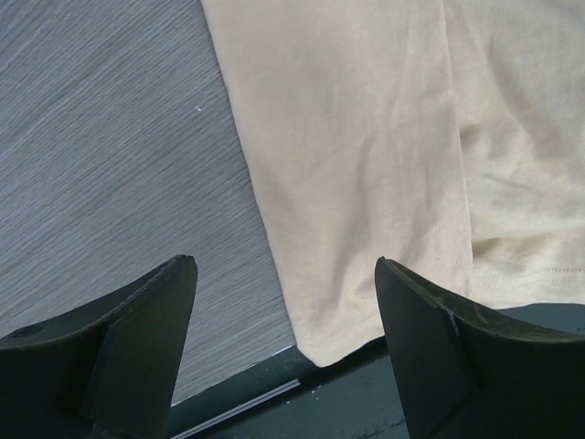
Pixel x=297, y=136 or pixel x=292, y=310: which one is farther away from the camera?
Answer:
Pixel x=292, y=310
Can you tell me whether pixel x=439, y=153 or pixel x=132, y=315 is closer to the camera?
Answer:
Pixel x=132, y=315
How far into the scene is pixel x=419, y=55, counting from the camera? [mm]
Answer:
203 millimeters
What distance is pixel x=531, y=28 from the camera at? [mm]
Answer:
194 millimeters
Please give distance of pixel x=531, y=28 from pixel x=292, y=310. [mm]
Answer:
223 millimeters
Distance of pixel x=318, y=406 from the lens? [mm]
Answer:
283 millimeters
